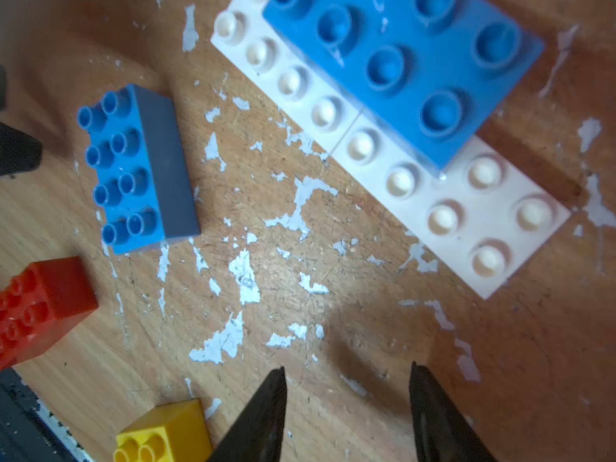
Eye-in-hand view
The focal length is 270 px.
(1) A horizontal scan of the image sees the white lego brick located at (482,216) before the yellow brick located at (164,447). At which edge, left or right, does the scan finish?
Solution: left
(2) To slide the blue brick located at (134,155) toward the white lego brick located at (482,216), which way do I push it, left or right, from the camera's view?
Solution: right
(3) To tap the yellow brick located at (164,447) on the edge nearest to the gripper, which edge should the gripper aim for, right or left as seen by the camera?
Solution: right
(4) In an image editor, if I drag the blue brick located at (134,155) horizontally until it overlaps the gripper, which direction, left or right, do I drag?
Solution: right
